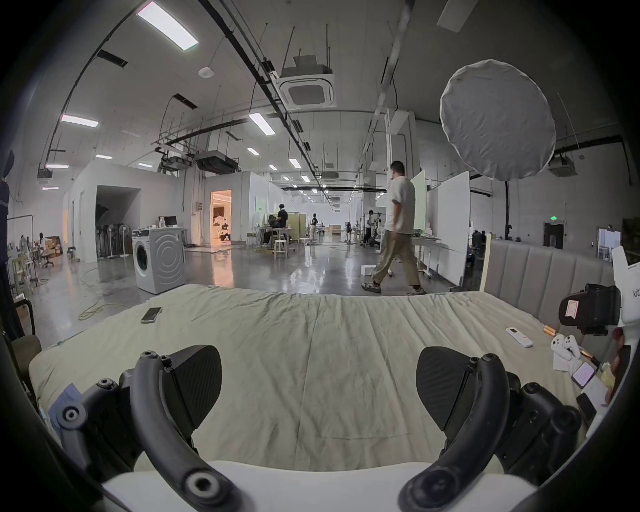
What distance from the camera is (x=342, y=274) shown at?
347.4 cm

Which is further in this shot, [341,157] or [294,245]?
[341,157]

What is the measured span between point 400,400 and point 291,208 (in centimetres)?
790.9

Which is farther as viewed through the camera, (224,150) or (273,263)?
(224,150)

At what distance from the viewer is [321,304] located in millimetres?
877

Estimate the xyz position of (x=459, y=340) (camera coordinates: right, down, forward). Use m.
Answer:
(0.491, 0.294, 0.510)

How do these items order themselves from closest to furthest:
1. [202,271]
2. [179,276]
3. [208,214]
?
[179,276] < [202,271] < [208,214]

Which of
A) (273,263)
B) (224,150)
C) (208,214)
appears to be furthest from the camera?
(208,214)

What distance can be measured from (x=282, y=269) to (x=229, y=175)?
17.782ft

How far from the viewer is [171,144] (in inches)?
162.33

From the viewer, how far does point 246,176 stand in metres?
6.60

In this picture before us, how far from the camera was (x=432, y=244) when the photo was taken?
10.233ft

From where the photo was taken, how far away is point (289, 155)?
7059 millimetres

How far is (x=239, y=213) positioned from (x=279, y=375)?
7.34 m

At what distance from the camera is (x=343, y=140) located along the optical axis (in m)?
6.76

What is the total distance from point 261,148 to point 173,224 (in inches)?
183.88

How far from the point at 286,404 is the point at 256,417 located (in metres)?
0.07

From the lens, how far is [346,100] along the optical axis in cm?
460.4

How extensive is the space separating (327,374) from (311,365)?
5.4 centimetres

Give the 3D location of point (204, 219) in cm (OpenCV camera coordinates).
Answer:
(-472.2, -151.6, 677.1)

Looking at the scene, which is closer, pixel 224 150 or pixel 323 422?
pixel 323 422

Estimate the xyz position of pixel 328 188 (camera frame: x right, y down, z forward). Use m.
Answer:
(0.345, -2.755, 7.373)

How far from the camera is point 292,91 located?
2.46 metres
